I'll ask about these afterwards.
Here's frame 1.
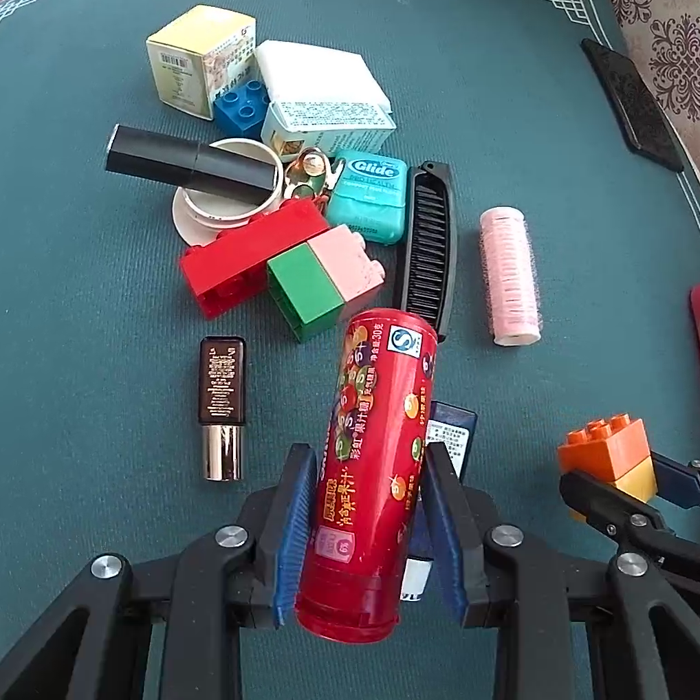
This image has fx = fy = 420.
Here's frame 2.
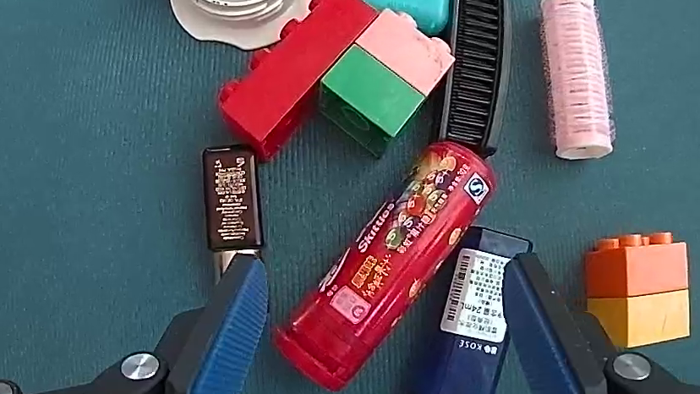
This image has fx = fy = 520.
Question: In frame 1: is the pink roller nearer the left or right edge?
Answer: Right

